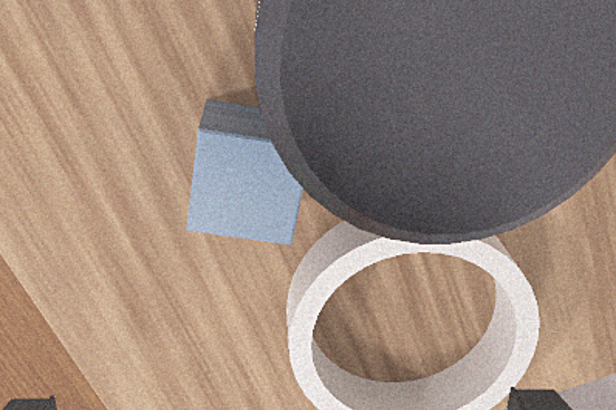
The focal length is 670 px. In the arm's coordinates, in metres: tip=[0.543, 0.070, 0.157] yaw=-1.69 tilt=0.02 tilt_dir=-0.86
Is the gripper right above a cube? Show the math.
Cube: pixel (240, 178)
Going straight down, the gripper lands at: (274, 211)
Offset right in the image: about -0.009 m
Offset up in the image: about 0.011 m
Image right, in the arm's axes = (cos(yaw), sin(yaw)) = (cos(-1.69), sin(-1.69)) = (-0.119, -0.993)
Image up, in the arm's axes = (-sin(yaw), cos(yaw)) = (0.993, -0.119)
Move = offset right * image right + offset up * image up = -0.009 * (-0.119, -0.993) + 0.011 * (0.993, -0.119) = (0.012, 0.008) m
Goal = tip + move = (0.543, 0.070) + (0.012, 0.008) = (0.555, 0.078) m
Distance to move = sqrt(0.012^2 + 0.008^2) = 0.014 m
Lined up (within 0.02 m)? 0.014 < 0.02, so yes
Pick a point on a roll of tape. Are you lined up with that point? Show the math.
Roll of tape: pixel (424, 395)
Going straight down, the gripper lands at: (274, 211)
Offset right in the image: about 0.061 m
Offset up in the image: about -0.096 m
Image right, in the arm's axes = (cos(yaw), sin(yaw)) = (cos(-1.69), sin(-1.69)) = (-0.119, -0.993)
Image up, in the arm's axes = (-sin(yaw), cos(yaw)) = (0.993, -0.119)
Move = offset right * image right + offset up * image up = 0.061 * (-0.119, -0.993) + (-0.096) * (0.993, -0.119) = (-0.103, -0.049) m
Goal = tip + move = (0.543, 0.070) + (-0.103, -0.049) = (0.440, 0.021) m
Distance to move = sqrt((-0.103)^2 + (-0.049)^2) = 0.114 m
Lined up (within 0.02 m)? 0.114 >= 0.02, so no
